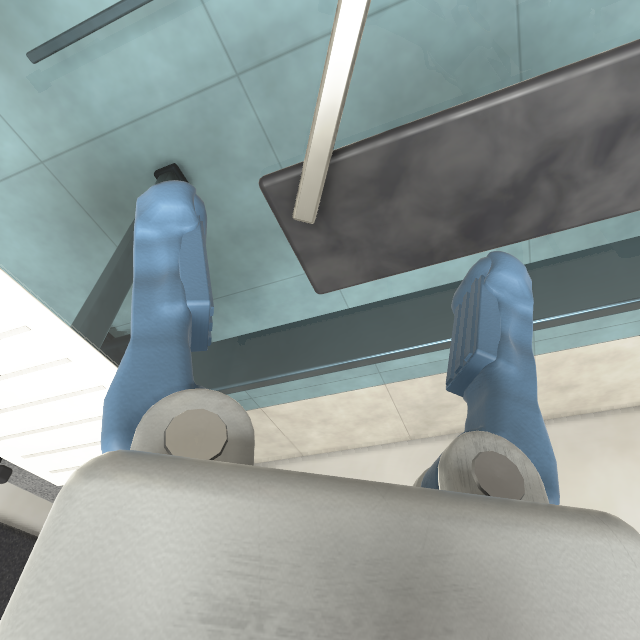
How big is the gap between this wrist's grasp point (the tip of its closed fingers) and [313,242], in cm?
25.2

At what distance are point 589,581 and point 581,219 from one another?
363mm

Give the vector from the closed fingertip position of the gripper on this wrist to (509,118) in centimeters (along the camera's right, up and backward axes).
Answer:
(12.2, 11.6, -16.8)

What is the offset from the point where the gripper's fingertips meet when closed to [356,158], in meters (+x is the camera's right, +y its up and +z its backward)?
(0.021, 0.098, -0.192)

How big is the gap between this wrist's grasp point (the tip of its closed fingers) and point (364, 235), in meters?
0.247

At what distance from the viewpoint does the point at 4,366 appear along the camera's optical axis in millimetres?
530

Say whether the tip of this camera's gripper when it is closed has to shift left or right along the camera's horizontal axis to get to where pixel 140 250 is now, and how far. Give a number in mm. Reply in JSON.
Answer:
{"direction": "left", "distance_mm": 44}

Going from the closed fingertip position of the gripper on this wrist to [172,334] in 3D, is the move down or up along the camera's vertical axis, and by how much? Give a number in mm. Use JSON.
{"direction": "down", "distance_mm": 23}

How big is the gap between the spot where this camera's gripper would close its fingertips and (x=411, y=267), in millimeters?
276

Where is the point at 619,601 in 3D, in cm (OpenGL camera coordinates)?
(3.3, -3.1, -4.7)

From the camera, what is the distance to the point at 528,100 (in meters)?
0.280

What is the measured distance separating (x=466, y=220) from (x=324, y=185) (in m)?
0.119

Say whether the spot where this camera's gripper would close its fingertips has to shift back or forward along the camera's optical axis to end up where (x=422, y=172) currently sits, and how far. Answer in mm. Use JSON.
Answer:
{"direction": "forward", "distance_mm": 198}

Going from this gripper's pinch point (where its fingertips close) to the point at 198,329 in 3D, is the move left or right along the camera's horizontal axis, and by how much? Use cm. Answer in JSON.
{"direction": "left", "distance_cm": 3.1}

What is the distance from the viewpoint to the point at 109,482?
0.044m

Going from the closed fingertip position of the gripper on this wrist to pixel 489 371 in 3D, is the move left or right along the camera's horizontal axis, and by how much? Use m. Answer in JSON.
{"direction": "right", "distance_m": 0.032}

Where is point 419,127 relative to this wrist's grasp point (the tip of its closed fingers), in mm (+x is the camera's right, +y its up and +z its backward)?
(63, 113, -175)

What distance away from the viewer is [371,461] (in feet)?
7.156

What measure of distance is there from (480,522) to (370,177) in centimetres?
30.4

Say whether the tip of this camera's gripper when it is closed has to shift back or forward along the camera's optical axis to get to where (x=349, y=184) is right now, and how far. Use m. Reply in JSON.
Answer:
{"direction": "forward", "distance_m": 0.207}
